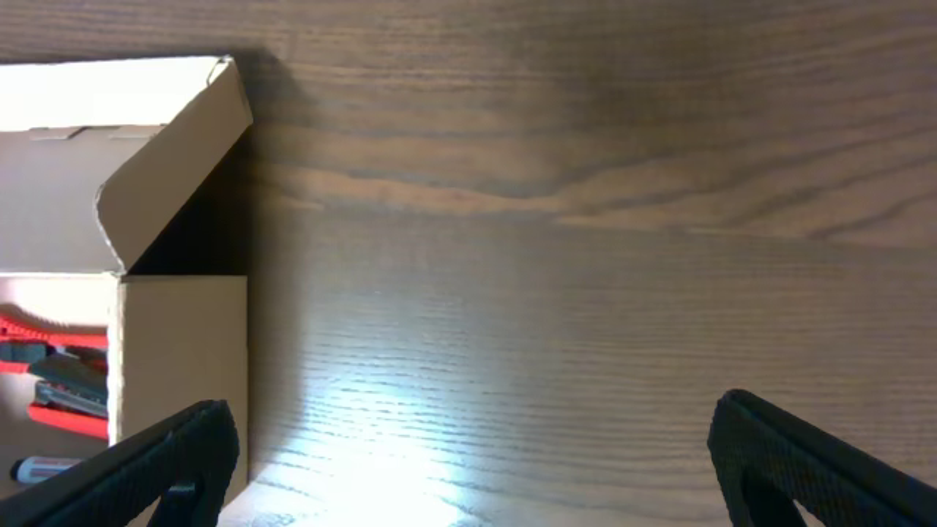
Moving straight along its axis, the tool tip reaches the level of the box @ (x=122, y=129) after 23.4cm.
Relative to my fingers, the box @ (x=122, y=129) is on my left.
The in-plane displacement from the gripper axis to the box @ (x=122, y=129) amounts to 21.9cm left and 2.3cm up.
